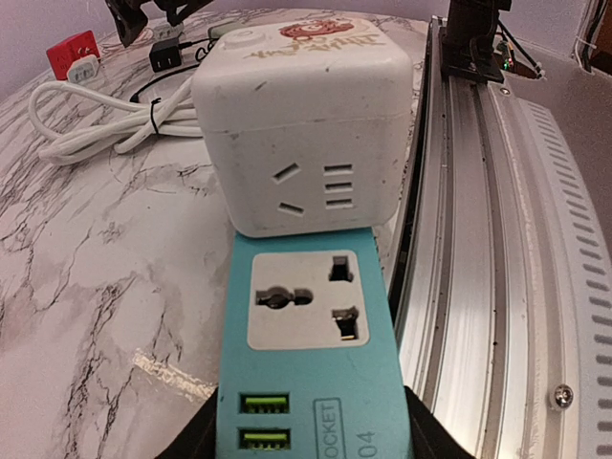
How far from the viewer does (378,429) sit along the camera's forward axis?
0.07 meters

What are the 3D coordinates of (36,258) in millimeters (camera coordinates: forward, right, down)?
(148, -168, 14)

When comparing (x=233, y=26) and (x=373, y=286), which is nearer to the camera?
(x=373, y=286)

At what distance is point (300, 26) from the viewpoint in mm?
86

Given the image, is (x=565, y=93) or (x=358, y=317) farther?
(x=565, y=93)

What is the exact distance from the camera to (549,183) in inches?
6.96

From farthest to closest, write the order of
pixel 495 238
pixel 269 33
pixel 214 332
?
pixel 495 238, pixel 214 332, pixel 269 33

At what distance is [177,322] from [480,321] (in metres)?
0.13

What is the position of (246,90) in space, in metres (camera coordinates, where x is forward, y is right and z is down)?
(0.068, -0.015, -0.033)

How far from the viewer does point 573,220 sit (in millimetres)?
156

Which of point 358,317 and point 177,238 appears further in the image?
point 177,238

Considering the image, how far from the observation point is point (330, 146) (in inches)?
3.15

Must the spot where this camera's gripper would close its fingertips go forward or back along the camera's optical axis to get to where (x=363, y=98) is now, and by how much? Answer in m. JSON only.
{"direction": "back", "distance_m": 0.023}

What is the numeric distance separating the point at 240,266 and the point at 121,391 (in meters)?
0.08

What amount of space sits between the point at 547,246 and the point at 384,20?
455 millimetres

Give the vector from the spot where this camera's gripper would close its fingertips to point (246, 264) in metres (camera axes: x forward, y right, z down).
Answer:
(0.007, -0.022, -0.044)

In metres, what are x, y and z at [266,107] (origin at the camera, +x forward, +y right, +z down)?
(0.071, -0.011, -0.030)

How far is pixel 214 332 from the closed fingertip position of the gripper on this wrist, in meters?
0.05

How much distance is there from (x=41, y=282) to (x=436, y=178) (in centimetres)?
23.8

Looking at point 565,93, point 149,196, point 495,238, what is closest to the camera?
point 495,238

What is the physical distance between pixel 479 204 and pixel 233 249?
0.449 feet

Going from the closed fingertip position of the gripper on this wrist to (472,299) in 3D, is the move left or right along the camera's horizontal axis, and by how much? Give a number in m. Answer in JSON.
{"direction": "right", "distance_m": 0.070}

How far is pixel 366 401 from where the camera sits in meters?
0.07

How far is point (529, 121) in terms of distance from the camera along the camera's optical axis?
0.23m

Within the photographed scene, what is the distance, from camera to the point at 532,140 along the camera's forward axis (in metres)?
0.21

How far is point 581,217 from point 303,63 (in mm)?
199

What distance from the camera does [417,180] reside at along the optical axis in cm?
18.4
